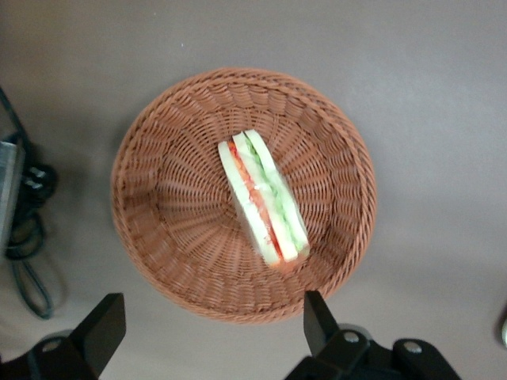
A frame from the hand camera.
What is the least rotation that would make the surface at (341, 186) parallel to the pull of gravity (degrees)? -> 28 deg
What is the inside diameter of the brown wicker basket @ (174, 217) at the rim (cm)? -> 27.4 cm
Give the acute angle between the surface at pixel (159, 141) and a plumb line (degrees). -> 28 deg
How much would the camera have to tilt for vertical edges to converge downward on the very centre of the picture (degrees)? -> 14 deg
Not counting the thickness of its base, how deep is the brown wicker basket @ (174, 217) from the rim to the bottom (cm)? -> 4.3 cm
